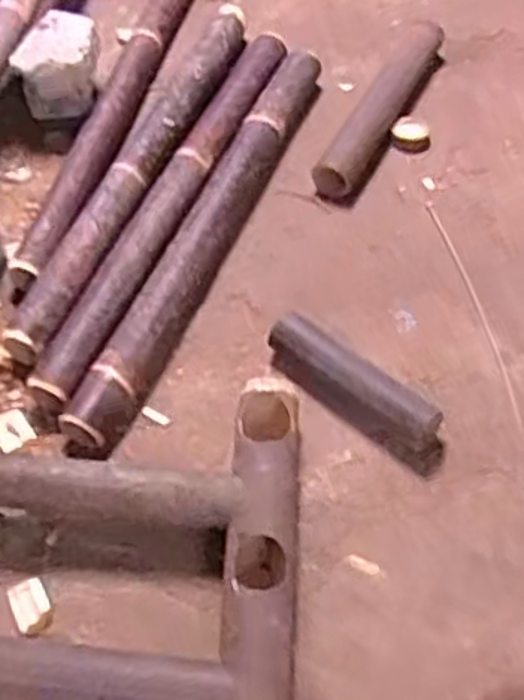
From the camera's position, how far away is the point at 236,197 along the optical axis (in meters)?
1.404

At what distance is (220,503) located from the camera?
1066mm

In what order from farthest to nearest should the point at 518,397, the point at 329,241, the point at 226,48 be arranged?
the point at 226,48, the point at 329,241, the point at 518,397

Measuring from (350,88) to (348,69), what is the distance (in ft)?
0.211

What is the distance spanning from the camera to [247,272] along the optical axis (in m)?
1.353

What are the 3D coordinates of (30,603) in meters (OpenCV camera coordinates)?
(-0.266, 0.288, 1.066)

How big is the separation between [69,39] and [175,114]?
22.2 cm

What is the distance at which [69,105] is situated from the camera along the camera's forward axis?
149.0cm

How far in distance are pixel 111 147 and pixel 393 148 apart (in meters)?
0.464

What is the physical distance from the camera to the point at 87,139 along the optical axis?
1.455m

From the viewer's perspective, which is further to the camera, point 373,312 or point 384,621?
point 373,312

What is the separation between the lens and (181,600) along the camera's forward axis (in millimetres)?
1093

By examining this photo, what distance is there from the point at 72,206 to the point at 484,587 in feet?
2.526

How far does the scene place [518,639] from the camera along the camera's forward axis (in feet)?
3.451

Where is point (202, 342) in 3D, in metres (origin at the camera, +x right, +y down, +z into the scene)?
(-0.084, -0.012, 1.275)

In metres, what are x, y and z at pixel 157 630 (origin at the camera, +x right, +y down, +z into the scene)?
(-0.120, 0.314, 1.068)

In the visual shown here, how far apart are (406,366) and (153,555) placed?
41.3 cm

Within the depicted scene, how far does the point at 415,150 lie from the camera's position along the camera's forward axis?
150.6 cm

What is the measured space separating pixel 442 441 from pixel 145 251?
48.3 cm

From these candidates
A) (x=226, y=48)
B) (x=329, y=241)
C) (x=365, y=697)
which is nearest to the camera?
(x=365, y=697)

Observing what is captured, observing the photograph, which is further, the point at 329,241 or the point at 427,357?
the point at 329,241

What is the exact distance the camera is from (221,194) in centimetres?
139.2

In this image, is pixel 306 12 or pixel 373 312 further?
pixel 306 12
